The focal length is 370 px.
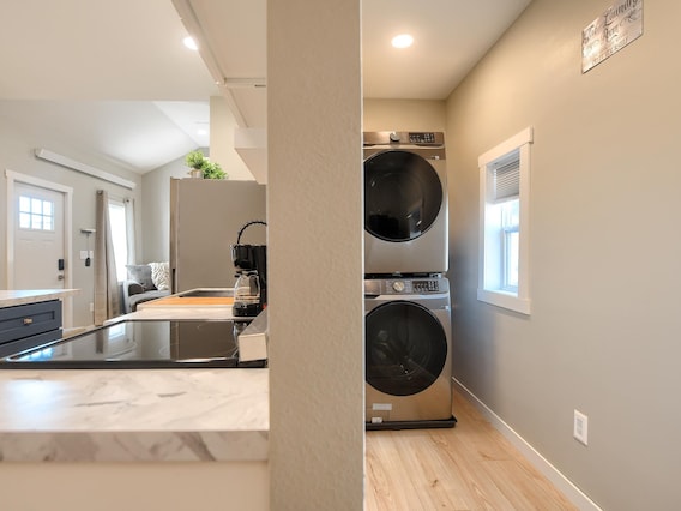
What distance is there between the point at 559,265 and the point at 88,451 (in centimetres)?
205

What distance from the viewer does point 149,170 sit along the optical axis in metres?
7.11

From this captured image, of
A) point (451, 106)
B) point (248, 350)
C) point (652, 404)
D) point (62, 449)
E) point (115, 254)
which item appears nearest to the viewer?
point (62, 449)

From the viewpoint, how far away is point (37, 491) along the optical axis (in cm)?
49

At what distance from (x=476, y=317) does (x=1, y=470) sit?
2.79 m

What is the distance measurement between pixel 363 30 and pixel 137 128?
4.49 m

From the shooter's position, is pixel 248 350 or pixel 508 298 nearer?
pixel 248 350

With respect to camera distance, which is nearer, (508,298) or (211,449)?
(211,449)

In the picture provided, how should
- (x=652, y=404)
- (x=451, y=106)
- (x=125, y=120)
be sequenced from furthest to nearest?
(x=125, y=120) > (x=451, y=106) > (x=652, y=404)

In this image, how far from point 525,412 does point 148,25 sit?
3.30m

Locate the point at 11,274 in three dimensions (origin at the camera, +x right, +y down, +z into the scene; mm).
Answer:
(-3599, 204, 3922)

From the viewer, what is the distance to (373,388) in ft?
8.12

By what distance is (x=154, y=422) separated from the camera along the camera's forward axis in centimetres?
51

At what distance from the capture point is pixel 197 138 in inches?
268

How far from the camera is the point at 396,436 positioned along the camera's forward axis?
242 centimetres

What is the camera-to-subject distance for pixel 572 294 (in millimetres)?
1831

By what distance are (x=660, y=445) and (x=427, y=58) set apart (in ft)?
8.30

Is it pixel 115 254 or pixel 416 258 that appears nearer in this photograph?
pixel 416 258

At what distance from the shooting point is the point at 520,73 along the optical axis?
2.26 meters

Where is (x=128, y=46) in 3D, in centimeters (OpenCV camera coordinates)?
(-149, -147, 256)

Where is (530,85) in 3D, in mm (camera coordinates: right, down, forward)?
(1066, -956, 2160)

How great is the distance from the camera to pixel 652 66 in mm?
1390

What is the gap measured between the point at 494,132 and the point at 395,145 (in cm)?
67
